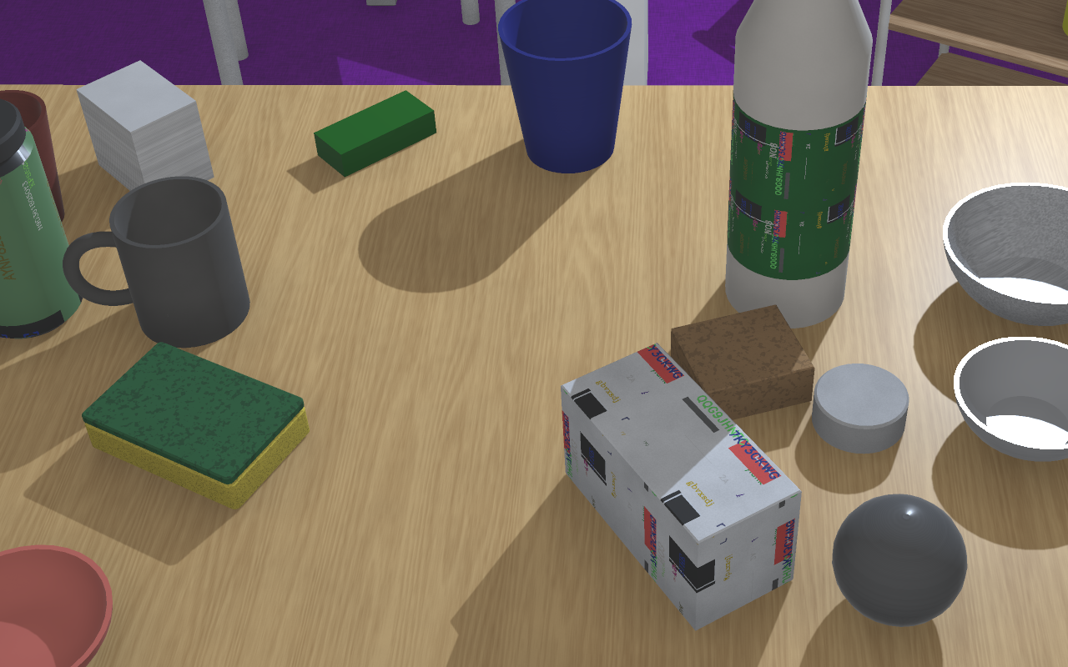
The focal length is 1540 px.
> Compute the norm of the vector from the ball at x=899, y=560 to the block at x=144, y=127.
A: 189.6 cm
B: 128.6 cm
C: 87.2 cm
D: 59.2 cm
D
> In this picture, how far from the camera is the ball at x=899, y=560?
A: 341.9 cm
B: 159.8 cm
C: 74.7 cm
C
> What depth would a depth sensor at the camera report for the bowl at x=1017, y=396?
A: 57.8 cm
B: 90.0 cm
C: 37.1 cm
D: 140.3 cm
B
